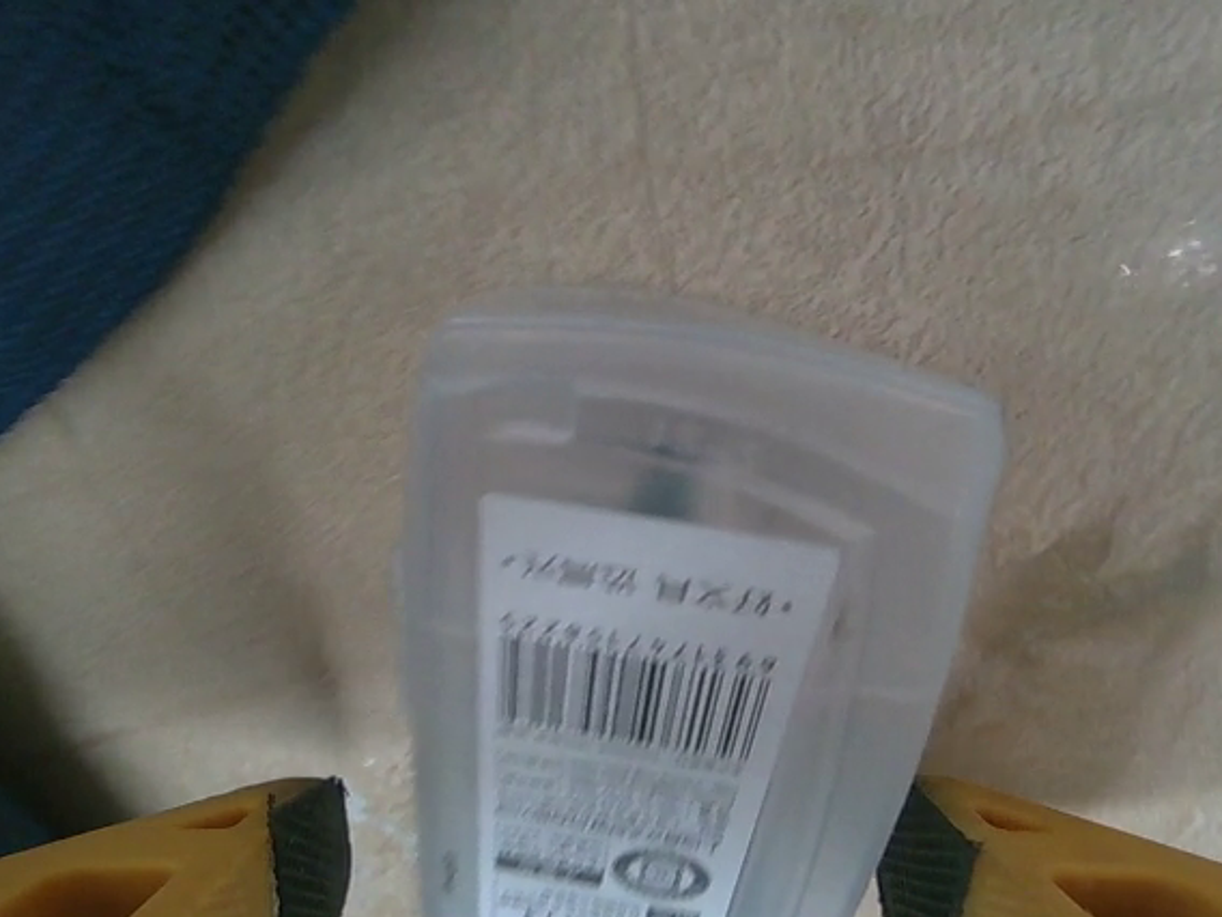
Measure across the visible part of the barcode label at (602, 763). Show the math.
True span: about 2.6 cm
Edges: (478, 763), (775, 763)
Apparent span = 775 - 478 = 297 px
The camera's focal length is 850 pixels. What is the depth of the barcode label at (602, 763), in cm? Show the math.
Depth = focal length * true span / apparent span = 850 * 2.6 / 297 = 7.4 cm
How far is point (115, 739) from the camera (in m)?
0.106
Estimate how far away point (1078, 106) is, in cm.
5.4
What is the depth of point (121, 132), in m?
0.062
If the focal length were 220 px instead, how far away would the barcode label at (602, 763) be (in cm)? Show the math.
Depth = focal length * true span / apparent span = 220 * 2.6 / 297 = 1.9 cm
